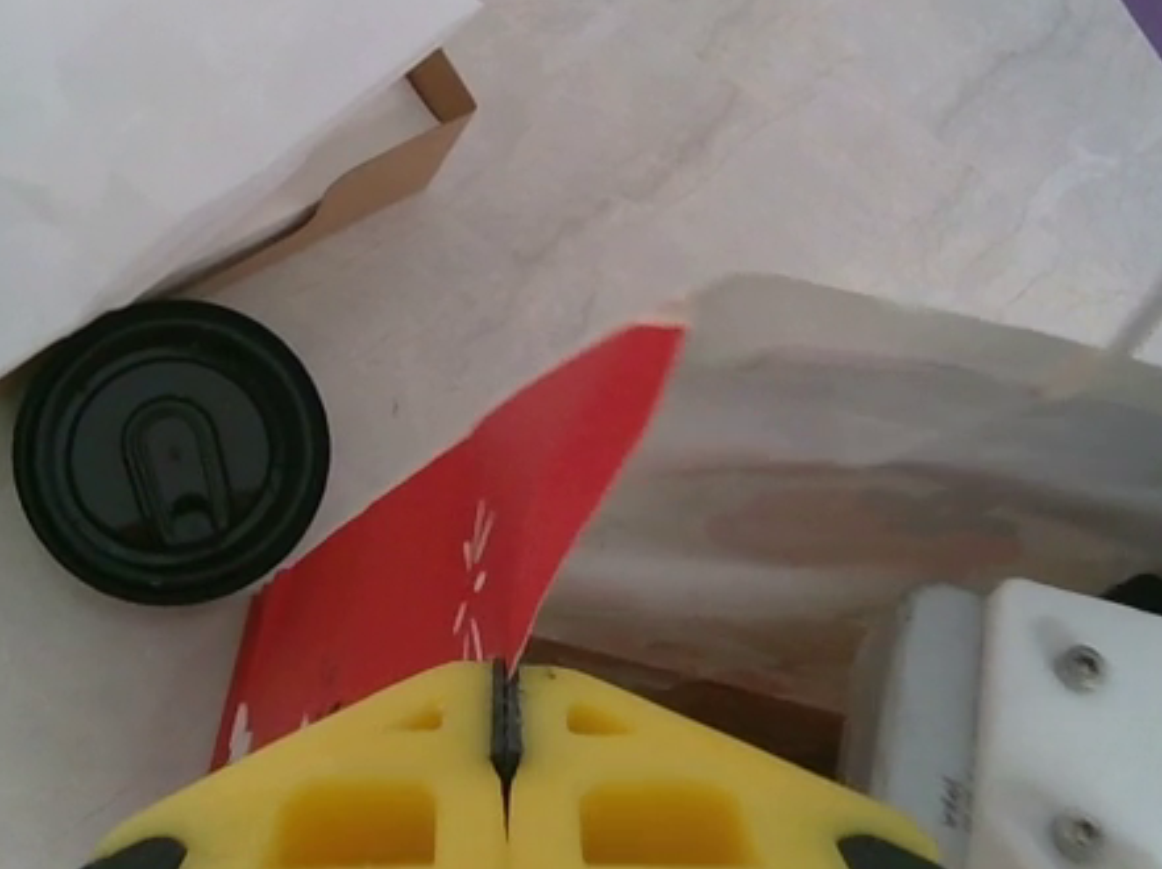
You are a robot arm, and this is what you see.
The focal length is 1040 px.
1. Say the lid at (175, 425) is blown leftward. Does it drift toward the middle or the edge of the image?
the edge
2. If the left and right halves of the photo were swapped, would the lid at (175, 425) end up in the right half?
yes
